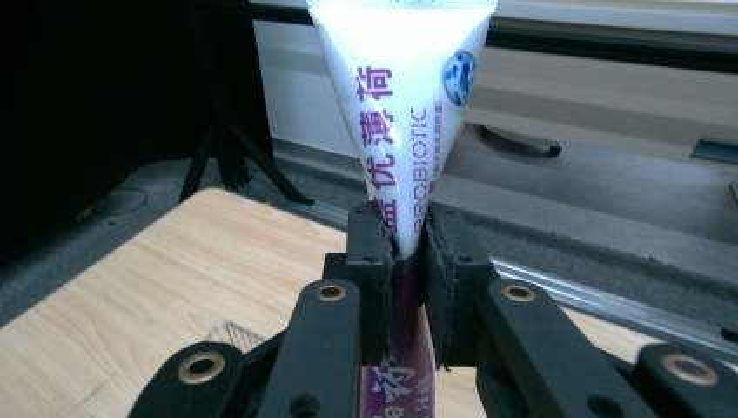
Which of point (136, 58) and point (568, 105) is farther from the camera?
point (136, 58)

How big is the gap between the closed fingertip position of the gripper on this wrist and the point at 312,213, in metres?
1.31

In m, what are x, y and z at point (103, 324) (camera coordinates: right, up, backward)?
(-0.273, -0.120, -0.387)

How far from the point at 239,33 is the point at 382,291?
1.34 m

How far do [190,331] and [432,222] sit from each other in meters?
0.36

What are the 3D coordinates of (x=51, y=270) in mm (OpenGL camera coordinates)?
(-1054, -207, -1248)

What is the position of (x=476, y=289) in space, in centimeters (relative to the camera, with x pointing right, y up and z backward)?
(2.2, -1.6, -7.6)

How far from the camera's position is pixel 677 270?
1.16m

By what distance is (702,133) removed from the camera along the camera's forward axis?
100.3cm

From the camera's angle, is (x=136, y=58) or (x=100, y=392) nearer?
(x=100, y=392)

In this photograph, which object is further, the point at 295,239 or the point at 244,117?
the point at 244,117

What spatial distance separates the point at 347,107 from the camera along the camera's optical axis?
0.08 metres

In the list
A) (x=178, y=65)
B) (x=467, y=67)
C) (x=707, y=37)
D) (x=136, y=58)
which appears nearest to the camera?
(x=467, y=67)

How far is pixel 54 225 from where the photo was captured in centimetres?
130.0

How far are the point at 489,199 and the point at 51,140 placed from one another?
1.51 metres

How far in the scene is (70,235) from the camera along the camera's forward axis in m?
1.39

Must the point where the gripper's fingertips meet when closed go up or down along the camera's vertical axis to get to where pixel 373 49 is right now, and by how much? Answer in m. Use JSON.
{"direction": "up", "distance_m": 0.039}

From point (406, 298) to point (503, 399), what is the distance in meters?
0.03

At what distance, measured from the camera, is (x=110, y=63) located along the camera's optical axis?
1.25 metres

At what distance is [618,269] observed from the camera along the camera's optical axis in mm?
1172

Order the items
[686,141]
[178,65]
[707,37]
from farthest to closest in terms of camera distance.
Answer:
1. [178,65]
2. [686,141]
3. [707,37]

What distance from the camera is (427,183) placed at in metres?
0.09

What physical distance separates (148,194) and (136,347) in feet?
4.61

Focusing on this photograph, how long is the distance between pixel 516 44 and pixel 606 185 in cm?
96.4

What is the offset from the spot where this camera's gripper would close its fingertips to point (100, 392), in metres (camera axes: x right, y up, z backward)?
(-0.247, -0.157, -0.221)

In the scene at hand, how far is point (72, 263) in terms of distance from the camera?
1.27m

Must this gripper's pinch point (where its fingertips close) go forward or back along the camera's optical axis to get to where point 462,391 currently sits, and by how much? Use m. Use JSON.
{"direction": "forward", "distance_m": 0.215}
